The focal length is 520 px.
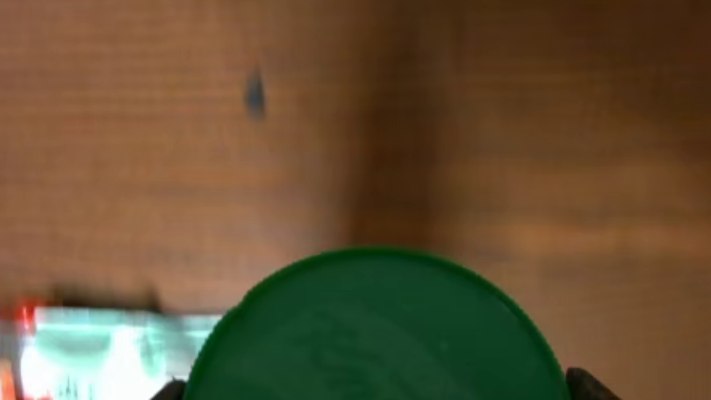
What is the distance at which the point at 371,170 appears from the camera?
22.3 centimetres

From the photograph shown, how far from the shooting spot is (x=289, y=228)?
0.224 m

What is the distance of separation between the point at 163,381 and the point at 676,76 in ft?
0.807

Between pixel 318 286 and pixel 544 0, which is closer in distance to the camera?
pixel 318 286

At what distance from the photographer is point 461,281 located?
0.270ft

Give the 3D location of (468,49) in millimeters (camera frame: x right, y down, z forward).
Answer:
(47, -63, 222)

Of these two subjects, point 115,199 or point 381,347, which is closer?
point 381,347

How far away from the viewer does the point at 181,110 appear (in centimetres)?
22.5

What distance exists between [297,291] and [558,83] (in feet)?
0.593

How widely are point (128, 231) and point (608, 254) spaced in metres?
0.206

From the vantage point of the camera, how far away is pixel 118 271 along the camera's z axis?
0.740 ft

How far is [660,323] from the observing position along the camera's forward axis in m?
0.219

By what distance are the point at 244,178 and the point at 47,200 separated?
86 mm

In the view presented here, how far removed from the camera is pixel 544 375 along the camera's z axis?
0.077m

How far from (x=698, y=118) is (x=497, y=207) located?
93 mm

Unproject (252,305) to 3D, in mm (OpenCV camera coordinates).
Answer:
(-16, 16, 80)

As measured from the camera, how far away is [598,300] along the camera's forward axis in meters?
0.220

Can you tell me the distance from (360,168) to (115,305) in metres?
0.121

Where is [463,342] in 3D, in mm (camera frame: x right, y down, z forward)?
(16, 22, 78)

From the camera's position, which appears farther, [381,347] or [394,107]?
[394,107]

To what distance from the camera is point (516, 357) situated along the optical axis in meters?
0.078
